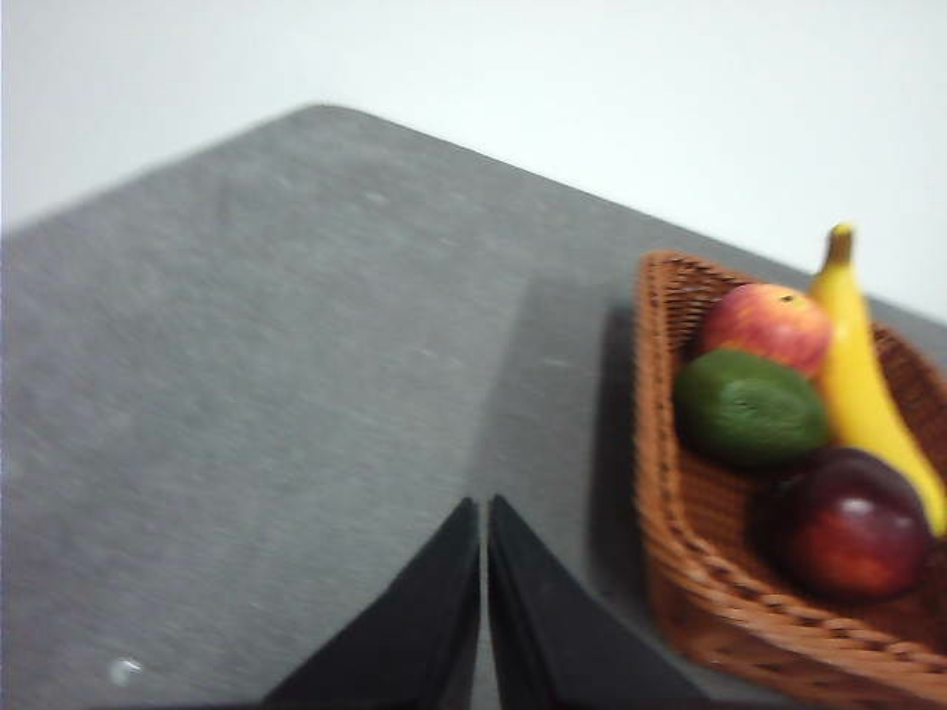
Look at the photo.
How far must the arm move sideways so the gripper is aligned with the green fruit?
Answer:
right: 5.4 inches
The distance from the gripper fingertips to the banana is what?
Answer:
12.6 inches
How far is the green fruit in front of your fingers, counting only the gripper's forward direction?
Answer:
8.4 inches
